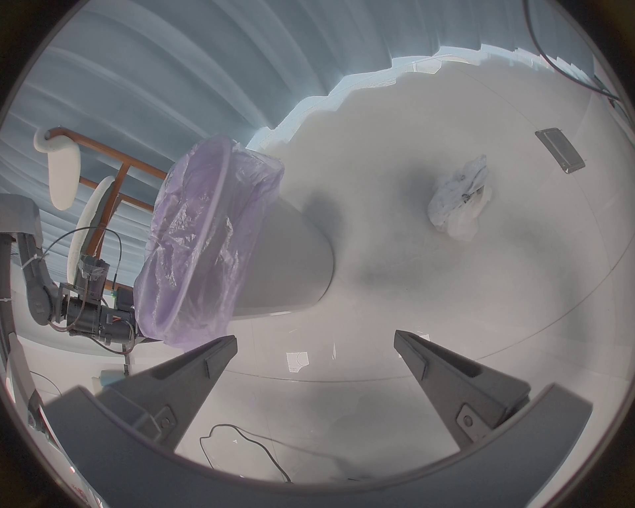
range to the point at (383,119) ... 34.3 centimeters
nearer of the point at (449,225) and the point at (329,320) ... the point at (449,225)
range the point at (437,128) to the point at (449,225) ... 25.1 centimeters
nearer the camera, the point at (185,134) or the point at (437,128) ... the point at (437,128)
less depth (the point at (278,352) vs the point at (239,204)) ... the point at (239,204)
